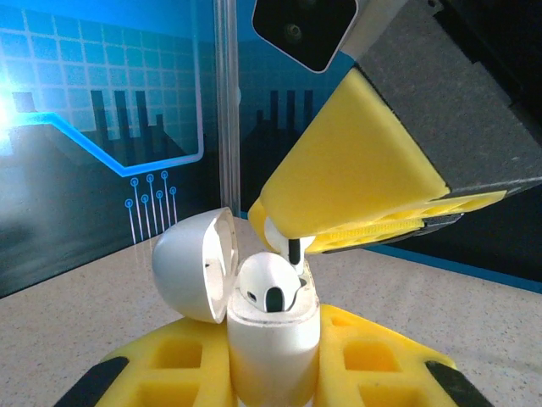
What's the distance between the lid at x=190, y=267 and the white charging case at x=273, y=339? Looks like 21mm.
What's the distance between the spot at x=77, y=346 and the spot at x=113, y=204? Looks like 287mm.
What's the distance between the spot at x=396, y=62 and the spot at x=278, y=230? Looks like 48mm.
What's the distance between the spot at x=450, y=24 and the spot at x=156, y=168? Looks like 667mm.
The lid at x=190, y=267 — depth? It's 64mm away.
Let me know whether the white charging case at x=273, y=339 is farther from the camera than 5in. No
